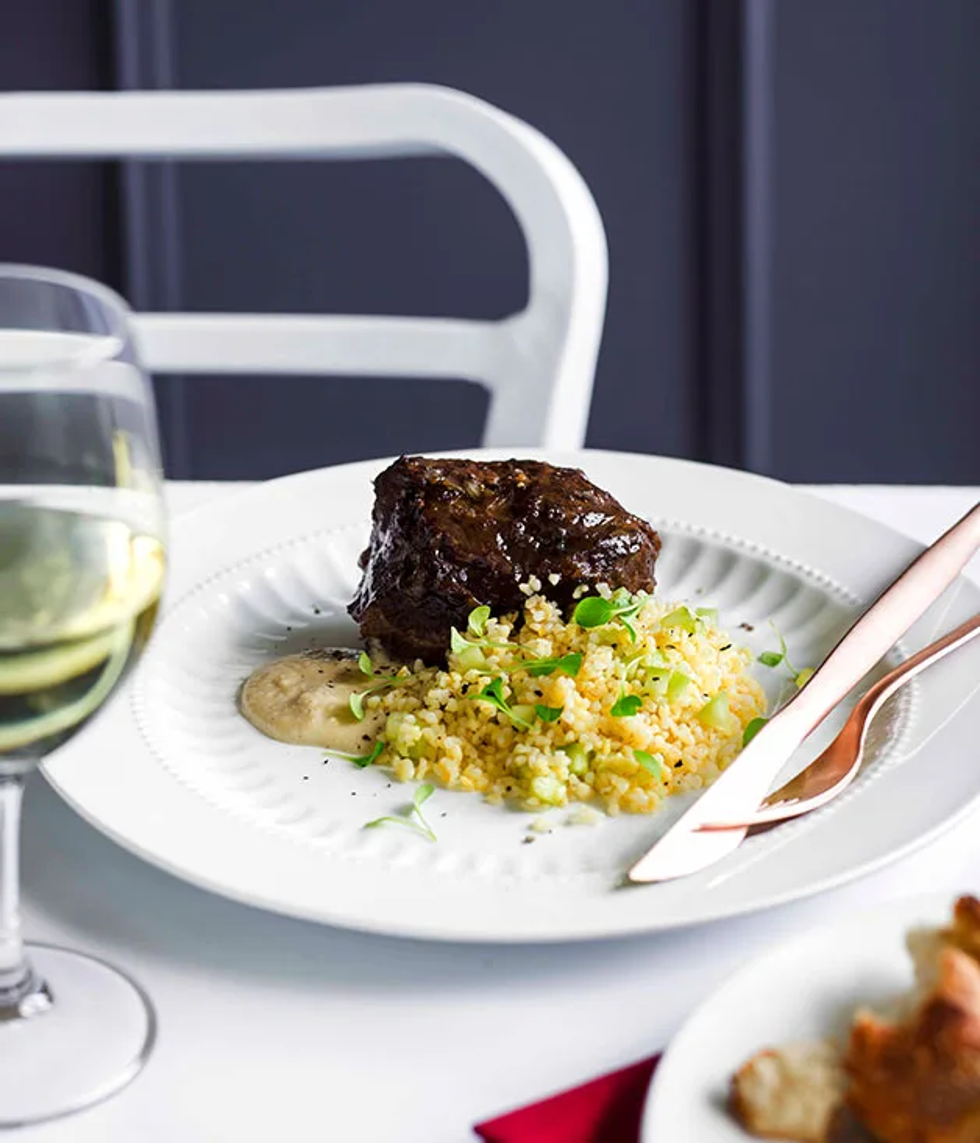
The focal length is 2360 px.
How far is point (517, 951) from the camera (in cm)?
63.2
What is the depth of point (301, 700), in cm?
77.6
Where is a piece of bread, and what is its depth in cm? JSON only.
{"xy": [790, 1092], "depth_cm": 52.7}
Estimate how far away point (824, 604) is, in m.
0.847
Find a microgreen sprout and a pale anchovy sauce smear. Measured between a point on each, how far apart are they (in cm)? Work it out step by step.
Microgreen sprout: at (607, 612), depth ≈ 79.9 cm
Pale anchovy sauce smear: at (311, 702), depth ≈ 77.4 cm
Offset across the image ≈ 10.3 cm
Depth offset = 79.9 - 77.4 = 2.5 cm
Total distance = √(offset across the image² + depth offset²) = √(10.3² + 2.5²) = 10.6 cm
